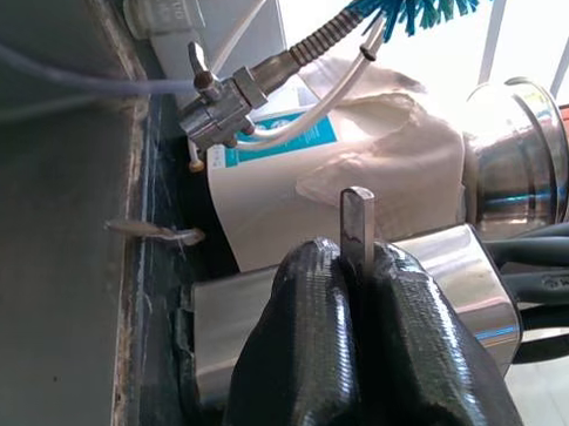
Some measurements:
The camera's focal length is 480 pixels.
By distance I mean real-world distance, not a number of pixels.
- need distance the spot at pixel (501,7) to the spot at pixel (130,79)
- 39.0 centimeters.
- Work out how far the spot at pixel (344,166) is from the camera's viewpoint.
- 38.6 centimeters.
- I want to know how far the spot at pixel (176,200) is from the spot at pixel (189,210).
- 2.1 centimeters.
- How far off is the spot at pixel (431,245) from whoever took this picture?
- 35.2 centimeters.
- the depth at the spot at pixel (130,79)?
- 39.5 centimeters.
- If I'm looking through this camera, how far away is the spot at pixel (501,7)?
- 49.4 centimeters.
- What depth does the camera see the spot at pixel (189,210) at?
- 42.5 centimeters.
